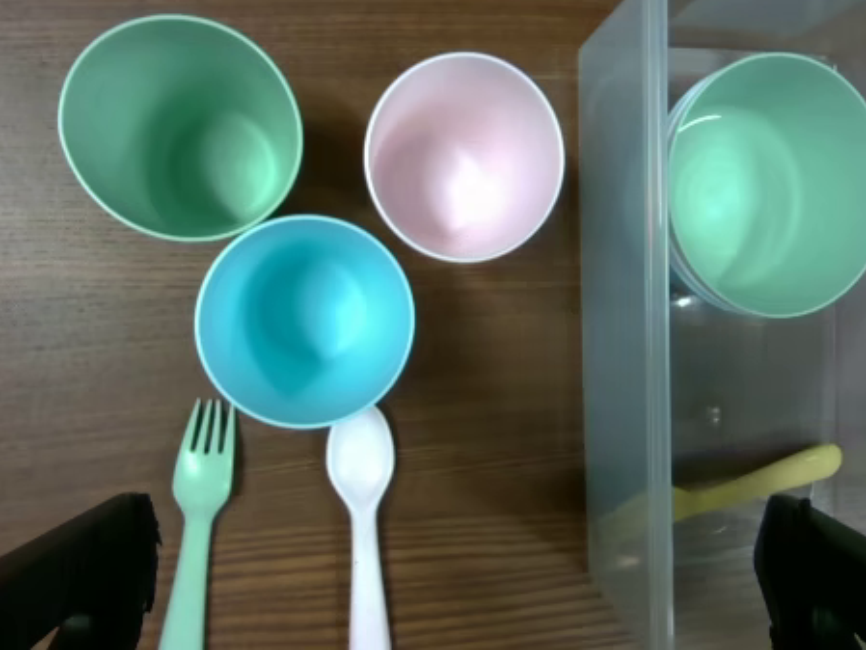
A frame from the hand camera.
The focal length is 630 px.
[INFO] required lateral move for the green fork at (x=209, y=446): left
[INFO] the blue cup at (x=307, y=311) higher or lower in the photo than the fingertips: higher
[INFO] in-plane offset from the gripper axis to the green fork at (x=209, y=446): left by 11.7 centimetres and down by 11.7 centimetres
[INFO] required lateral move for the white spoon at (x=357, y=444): left
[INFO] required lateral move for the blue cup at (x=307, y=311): left
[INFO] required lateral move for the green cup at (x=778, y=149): right
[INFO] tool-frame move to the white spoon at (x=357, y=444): left by 5.0 centimetres, down by 12.4 centimetres and forward by 17.4 centimetres
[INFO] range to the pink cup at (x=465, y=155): 31.1 centimetres
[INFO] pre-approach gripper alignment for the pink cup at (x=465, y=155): right by 0.3 centimetres and up by 0.2 centimetres
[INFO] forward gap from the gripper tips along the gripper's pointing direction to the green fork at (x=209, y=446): 16.2 centimetres
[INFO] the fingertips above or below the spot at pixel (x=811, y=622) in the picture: above
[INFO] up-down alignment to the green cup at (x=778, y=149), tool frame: up by 0.1 centimetres
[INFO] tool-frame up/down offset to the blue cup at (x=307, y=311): down by 6.3 centimetres
